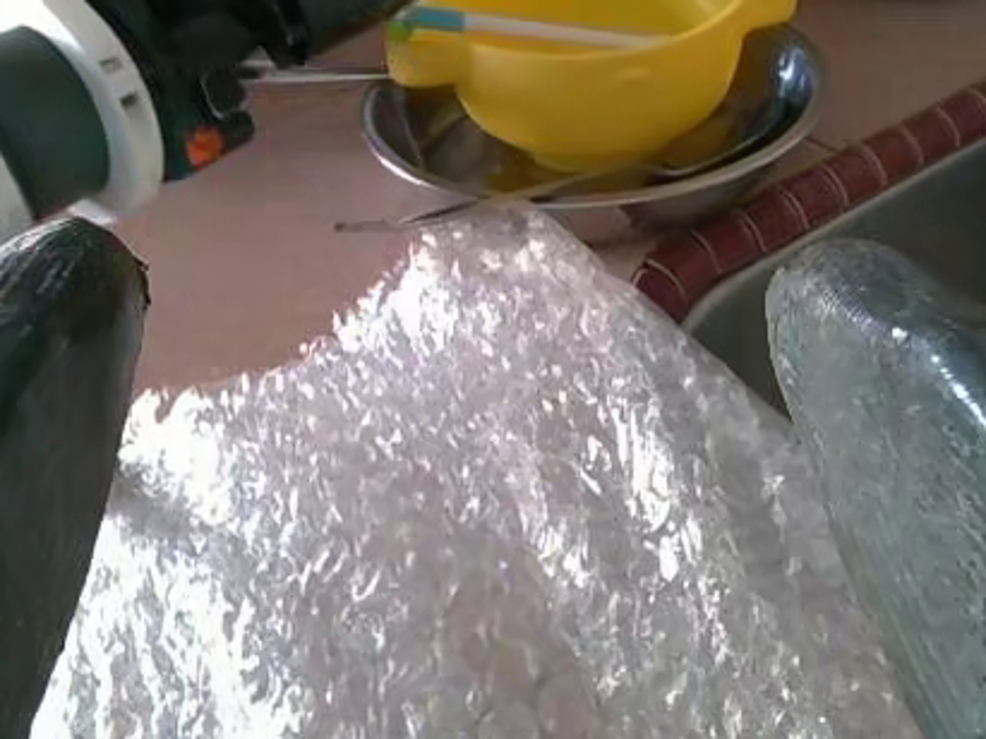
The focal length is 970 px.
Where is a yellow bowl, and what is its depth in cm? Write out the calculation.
Position in the image: (576, 106)
Endpoints: (387, 58), (737, 58)
Size in the image = 737 − 387 = 350 px
Actual size ≈ 11.7 cm
Depth = focal length × actual size / size in the image = 970 × 11.7 / 350 = 32.4 cm
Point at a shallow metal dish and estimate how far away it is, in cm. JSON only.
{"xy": [423, 133], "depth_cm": 36.5}
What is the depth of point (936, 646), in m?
0.071
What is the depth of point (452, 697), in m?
0.171
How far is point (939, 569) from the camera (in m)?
0.071
